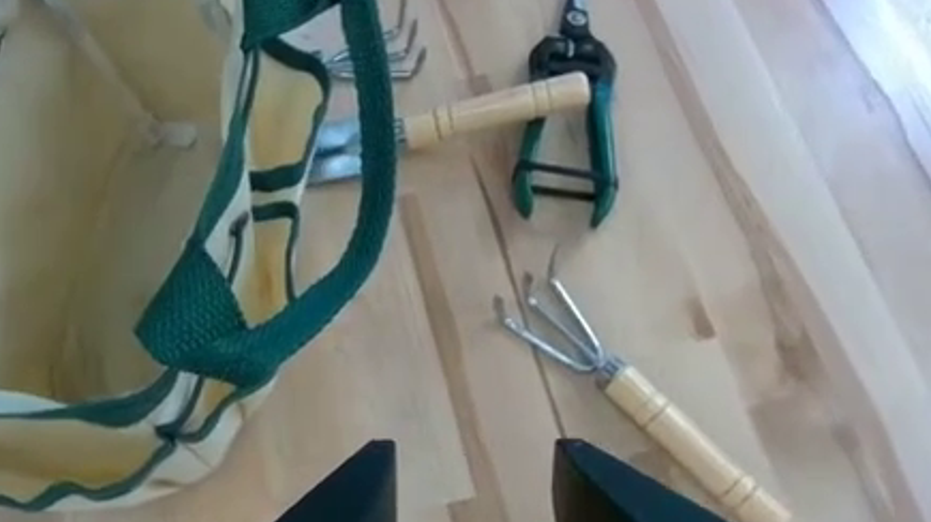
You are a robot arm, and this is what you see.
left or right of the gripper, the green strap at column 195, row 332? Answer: left
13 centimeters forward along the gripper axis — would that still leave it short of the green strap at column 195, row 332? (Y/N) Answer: N
